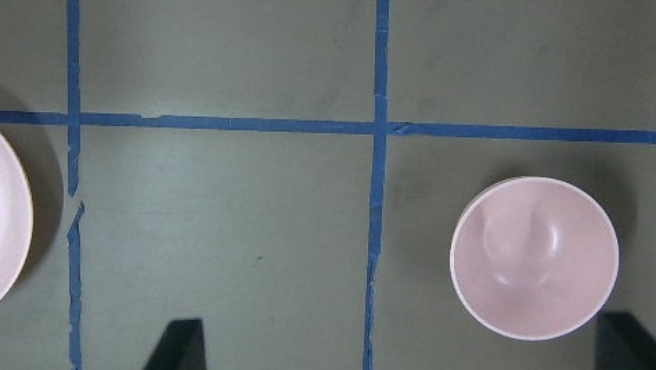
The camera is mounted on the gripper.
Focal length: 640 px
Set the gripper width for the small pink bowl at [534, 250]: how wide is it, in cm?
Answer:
Roughly 12.0 cm.
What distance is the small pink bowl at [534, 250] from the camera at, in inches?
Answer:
Roughly 20.2 in.
